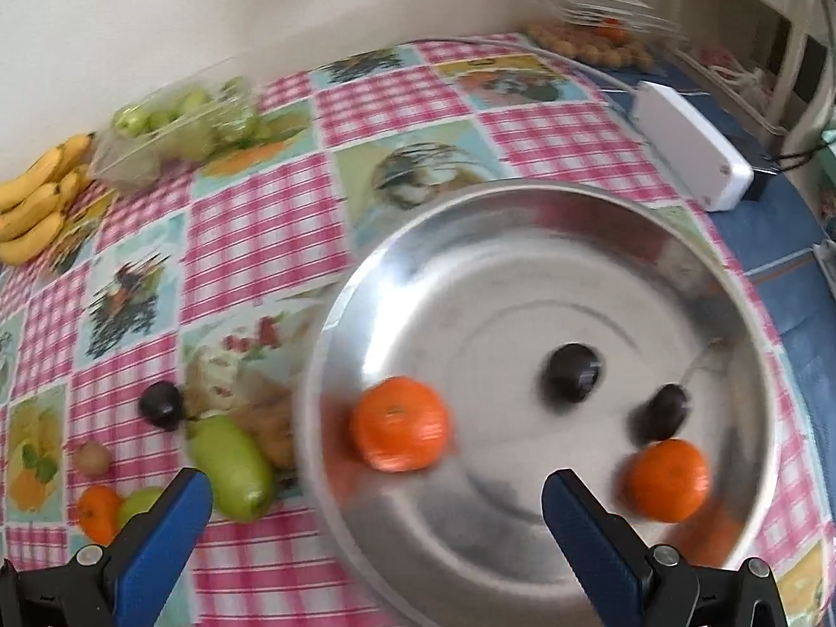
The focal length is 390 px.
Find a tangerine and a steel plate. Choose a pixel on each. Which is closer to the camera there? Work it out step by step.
Tangerine: pixel (399, 418), depth ≈ 15.3 cm
Steel plate: pixel (505, 272), depth ≈ 20.4 cm
Comparison: 15.3 < 20.4
Answer: tangerine
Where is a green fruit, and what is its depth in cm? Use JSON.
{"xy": [225, 452], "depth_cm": 16.5}
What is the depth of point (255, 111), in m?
0.300
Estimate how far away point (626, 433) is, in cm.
15.9
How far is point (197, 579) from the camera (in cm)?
17.4
